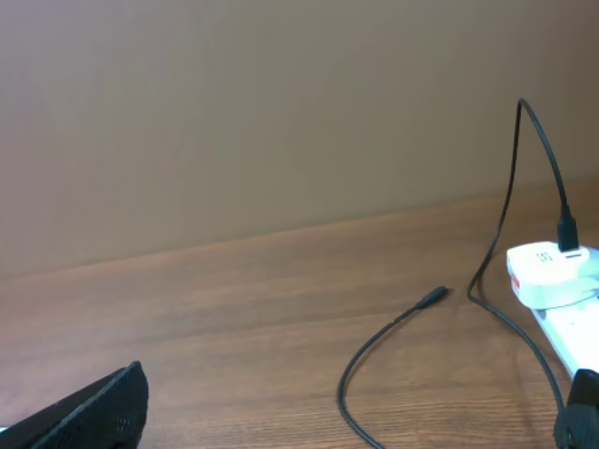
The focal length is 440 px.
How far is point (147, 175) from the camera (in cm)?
63.3
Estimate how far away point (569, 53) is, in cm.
53.4
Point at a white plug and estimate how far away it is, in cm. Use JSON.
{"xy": [557, 278], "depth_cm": 32.9}
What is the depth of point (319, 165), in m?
0.613
